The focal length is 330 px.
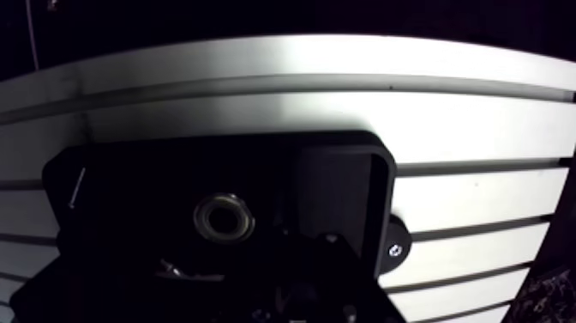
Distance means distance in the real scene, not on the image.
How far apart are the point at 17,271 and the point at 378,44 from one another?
340 millimetres

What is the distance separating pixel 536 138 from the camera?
170mm

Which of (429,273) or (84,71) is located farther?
(429,273)

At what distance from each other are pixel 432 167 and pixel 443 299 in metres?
0.127

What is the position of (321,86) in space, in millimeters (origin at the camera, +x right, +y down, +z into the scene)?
(19, -43, 163)

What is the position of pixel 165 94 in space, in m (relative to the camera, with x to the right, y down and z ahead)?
(-0.062, -0.040, 0.162)

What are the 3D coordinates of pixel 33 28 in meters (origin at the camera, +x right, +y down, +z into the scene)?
(-0.146, -0.082, 0.136)

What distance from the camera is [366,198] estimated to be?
0.594 feet

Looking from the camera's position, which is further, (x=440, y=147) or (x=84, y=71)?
(x=440, y=147)

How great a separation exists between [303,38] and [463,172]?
0.411ft

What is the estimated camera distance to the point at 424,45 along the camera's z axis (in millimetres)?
148

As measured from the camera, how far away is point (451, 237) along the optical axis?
205 millimetres

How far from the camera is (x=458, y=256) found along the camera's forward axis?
211 mm

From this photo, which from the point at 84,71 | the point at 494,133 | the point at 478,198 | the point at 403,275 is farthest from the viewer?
the point at 403,275

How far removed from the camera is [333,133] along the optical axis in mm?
165

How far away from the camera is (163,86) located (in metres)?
0.160

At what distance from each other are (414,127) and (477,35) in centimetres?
6.5

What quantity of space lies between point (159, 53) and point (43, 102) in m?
0.084

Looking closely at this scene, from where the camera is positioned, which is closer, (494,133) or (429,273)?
(494,133)

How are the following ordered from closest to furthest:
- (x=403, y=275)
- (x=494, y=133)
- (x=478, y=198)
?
(x=494, y=133) → (x=478, y=198) → (x=403, y=275)

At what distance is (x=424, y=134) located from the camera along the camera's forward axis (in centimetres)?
17.0

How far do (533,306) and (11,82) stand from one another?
2383 millimetres

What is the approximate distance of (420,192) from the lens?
0.610 feet
